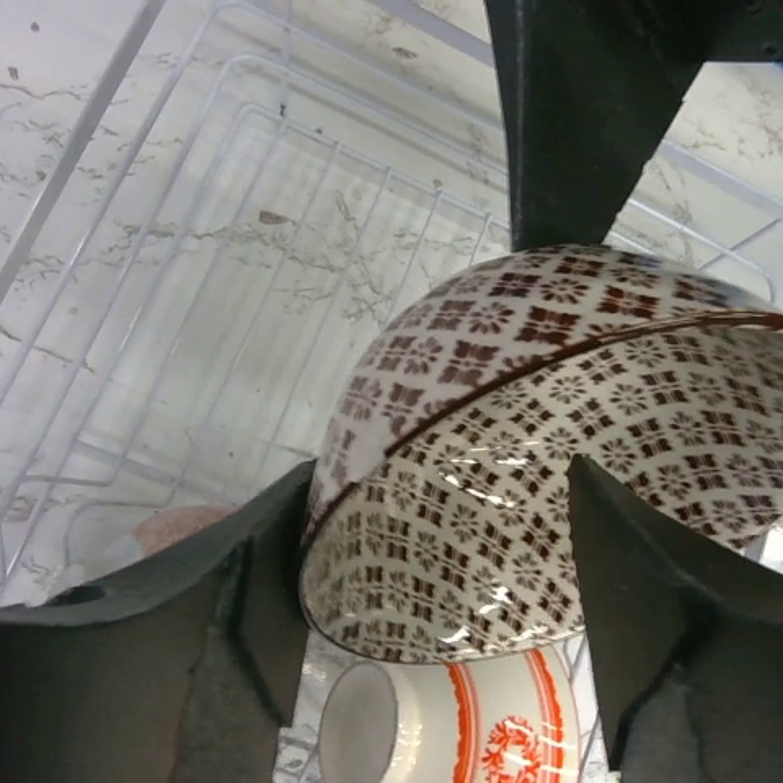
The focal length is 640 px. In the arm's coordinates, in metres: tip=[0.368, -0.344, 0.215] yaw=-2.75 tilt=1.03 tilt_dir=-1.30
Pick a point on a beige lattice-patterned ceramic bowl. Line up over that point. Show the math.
Beige lattice-patterned ceramic bowl: pixel (632, 362)
Going straight down, the gripper lands at: (443, 473)
Offset right in the picture ≈ 0.038 m
Offset up in the picture ≈ 0.023 m
Picture right, in the arm's axes = (cos(yaw), sin(yaw)) = (cos(-2.75), sin(-2.75)) = (-0.924, -0.382)
Picture up, in the arm's axes = (-sin(yaw), cos(yaw)) = (0.382, -0.924)
Move = offset right · picture right + offset up · picture up = 0.038 · (-0.924, -0.382) + 0.023 · (0.382, -0.924) = (-0.026, -0.036) m
Target = tip + move = (0.368, -0.344) + (-0.026, -0.036) = (0.342, -0.380) m
Length of the move = √((-0.026)² + (-0.036)²) = 0.044 m
Lined up before the move (within 0.02 m)? 0.044 ≥ 0.02, so no
